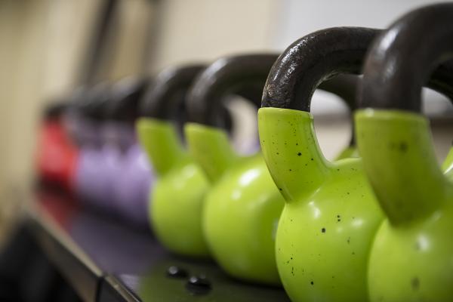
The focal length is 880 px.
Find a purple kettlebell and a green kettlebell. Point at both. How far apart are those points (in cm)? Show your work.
Purple kettlebell: pixel (127, 155), depth ~ 147.5 cm
Green kettlebell: pixel (237, 174), depth ~ 96.1 cm
Difference in the image plane ~ 17.8 cm
Depth difference = 147.5 - 96.1 = 51.4 cm
Straight-line distance = sqrt(difference in the image plane**2 + depth difference**2) = sqrt(17.8**2 + 51.4**2) = 54.4 cm
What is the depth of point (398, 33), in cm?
71.5
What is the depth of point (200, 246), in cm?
107.2
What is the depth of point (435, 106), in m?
1.389
